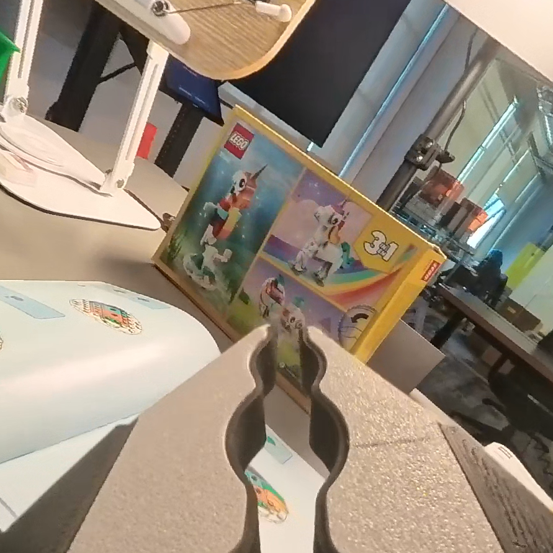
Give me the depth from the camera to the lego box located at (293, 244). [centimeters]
36.8
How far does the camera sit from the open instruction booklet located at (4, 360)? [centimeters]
19.8
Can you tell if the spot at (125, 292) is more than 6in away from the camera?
yes
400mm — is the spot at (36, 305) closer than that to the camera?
yes
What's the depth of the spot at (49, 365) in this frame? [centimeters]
21.0
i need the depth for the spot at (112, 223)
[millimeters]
471
